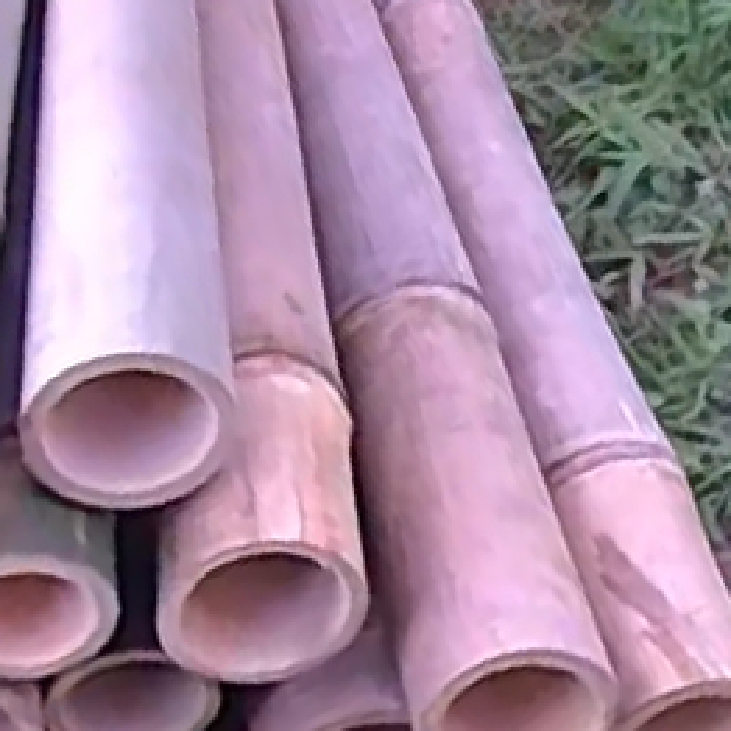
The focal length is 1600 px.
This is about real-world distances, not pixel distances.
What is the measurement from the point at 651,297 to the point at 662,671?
1.170 ft

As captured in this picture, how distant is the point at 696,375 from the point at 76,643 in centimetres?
41.6

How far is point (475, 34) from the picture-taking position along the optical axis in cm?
110.5

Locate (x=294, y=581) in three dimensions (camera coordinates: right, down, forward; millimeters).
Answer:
(-27, 84, 644)

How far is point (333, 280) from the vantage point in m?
0.82

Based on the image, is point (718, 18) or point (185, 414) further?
point (718, 18)

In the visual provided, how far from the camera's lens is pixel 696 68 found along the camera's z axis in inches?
45.60

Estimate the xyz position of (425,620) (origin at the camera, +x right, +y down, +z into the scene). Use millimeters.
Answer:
(25, 104, 670)

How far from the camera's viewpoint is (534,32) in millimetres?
1255

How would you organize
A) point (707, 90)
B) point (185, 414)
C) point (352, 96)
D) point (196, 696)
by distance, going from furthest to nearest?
point (707, 90) > point (352, 96) > point (196, 696) > point (185, 414)

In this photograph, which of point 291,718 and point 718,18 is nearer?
point 291,718

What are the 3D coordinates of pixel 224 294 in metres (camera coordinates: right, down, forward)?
(-0.058, -0.030, 0.676)

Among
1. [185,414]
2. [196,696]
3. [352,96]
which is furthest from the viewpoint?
[352,96]

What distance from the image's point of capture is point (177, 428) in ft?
1.99

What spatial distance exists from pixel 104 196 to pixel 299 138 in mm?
264

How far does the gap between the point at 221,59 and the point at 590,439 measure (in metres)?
0.30

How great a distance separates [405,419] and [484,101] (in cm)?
37.1

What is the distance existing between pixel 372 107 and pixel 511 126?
12.3cm

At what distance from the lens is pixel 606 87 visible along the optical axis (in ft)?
3.80

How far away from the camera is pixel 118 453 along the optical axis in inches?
23.85

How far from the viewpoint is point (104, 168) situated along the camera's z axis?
66.0 cm

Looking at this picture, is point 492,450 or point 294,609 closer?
point 294,609

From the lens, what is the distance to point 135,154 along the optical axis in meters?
0.66
